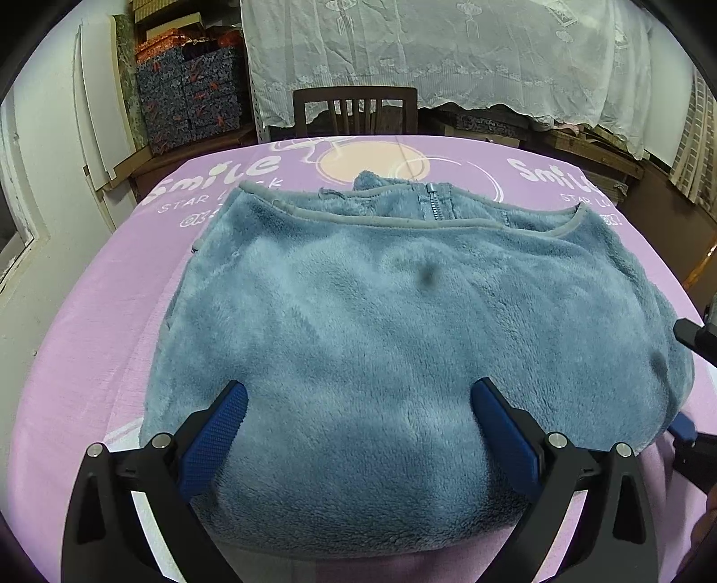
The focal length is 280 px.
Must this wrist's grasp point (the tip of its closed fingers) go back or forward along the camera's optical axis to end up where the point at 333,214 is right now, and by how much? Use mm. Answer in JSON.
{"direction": "forward", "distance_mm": 37}

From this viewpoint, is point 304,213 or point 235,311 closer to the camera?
point 235,311

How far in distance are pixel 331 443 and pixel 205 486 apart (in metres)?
0.047

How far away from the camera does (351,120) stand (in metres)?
0.725

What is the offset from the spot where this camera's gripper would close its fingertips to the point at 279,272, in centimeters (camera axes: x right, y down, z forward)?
(-4.1, -5.2, 0.9)

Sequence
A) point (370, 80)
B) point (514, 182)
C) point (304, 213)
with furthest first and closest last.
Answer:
1. point (370, 80)
2. point (514, 182)
3. point (304, 213)

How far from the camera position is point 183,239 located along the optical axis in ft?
0.777

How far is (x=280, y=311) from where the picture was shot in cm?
12.4

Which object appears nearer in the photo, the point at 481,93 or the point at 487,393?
the point at 487,393

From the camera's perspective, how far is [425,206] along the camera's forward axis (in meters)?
0.179

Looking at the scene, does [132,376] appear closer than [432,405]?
No

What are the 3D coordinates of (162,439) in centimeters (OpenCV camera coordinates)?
(-6.1, 4.2, 6.2)

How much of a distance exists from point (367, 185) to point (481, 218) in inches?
3.53

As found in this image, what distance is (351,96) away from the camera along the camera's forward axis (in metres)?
0.604

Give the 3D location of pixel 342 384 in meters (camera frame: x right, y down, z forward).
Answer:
(-0.006, 0.030, 0.102)

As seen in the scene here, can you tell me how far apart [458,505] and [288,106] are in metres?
1.063

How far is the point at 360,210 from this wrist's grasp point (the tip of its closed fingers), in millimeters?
107

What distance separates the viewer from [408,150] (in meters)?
0.373

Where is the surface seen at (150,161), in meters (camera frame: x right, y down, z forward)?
(-0.990, -0.685, 0.890)

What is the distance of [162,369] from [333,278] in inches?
3.75

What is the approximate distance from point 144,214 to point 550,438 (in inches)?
18.27

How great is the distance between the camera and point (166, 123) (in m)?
0.836

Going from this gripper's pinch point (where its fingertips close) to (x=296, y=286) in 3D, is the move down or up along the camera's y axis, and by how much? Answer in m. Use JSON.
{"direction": "up", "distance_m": 0.044}

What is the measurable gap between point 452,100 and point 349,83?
374mm

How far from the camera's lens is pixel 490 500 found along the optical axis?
0.072 m

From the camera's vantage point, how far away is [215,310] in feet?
0.397

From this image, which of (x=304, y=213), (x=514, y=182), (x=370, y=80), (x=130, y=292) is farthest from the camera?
(x=370, y=80)
